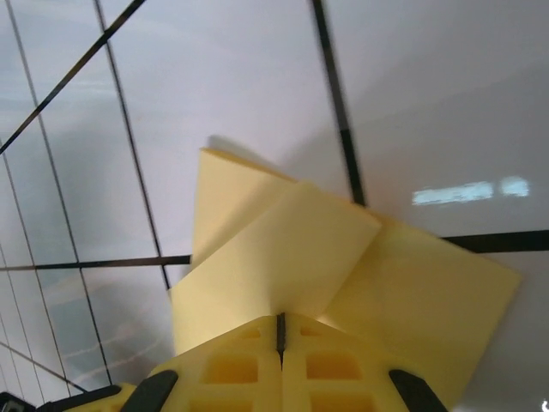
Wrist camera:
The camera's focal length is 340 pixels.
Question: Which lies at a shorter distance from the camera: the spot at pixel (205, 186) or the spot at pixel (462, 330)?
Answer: spot at pixel (462, 330)

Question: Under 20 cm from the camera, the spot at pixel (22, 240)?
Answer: No.

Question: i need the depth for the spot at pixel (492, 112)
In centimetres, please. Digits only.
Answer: 6.5

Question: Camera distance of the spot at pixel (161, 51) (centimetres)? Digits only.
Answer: 12.3

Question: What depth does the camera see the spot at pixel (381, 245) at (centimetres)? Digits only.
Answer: 8.4

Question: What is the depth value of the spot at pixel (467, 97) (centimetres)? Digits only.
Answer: 6.7

